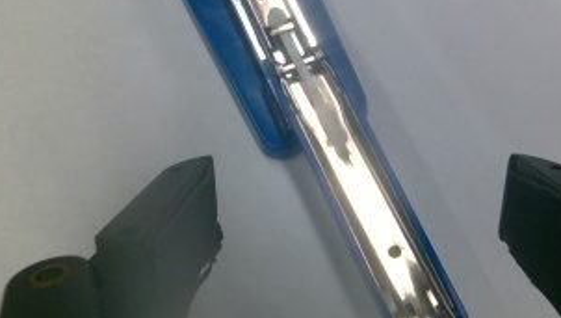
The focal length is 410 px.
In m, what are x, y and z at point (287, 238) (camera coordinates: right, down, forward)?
(0.003, 0.032, 0.165)

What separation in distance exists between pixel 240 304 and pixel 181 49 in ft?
0.368

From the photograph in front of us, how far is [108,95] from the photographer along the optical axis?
0.597 ft

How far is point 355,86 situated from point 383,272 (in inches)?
2.82

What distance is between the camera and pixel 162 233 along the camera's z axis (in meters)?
0.069

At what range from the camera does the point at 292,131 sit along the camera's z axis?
0.160 meters

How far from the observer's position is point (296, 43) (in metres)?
0.149

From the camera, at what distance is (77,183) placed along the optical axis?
17.5 cm

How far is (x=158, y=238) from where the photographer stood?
0.067 meters

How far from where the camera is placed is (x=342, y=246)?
16.3 centimetres

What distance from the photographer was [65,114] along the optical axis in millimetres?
181

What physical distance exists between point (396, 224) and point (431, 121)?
0.062 metres

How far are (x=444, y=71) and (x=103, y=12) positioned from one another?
0.158 metres

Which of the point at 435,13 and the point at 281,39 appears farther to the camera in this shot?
the point at 435,13

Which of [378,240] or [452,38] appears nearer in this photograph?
[378,240]

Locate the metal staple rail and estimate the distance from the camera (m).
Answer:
[352,183], 0.136 m

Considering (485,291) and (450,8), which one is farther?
(450,8)

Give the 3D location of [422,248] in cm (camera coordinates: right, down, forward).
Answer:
(4.7, 2.9, 12.9)
